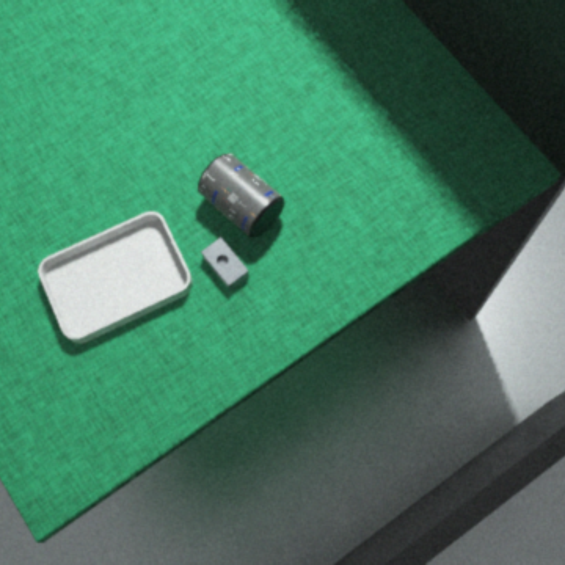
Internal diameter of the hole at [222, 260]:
1.7 centimeters
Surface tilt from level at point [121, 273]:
0°
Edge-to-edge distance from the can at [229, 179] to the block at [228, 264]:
2.8 centimeters
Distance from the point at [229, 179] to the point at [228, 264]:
11.9 centimeters
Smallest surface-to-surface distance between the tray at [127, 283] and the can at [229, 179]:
6.3 centimeters
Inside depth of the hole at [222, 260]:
1.0 centimeters
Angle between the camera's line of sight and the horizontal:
71°
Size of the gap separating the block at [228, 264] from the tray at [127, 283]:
2.7 centimeters
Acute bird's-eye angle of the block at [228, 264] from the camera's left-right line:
52°
